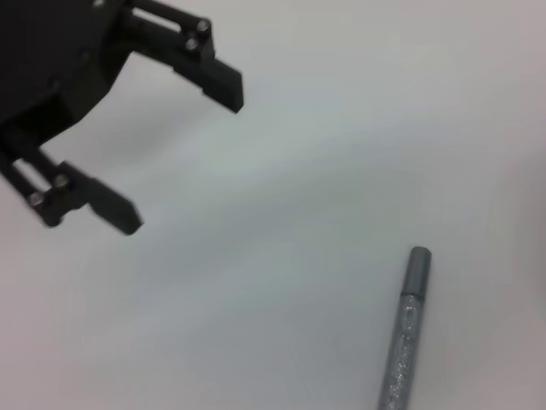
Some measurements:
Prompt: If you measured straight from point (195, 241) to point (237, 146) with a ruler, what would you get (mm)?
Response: 84

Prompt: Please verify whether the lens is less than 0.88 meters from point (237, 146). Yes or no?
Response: Yes

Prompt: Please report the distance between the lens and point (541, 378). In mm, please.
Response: 283

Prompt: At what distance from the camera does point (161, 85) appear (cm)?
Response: 48.3

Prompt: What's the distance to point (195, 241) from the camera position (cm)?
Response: 38.1

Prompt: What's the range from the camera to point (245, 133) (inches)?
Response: 16.9

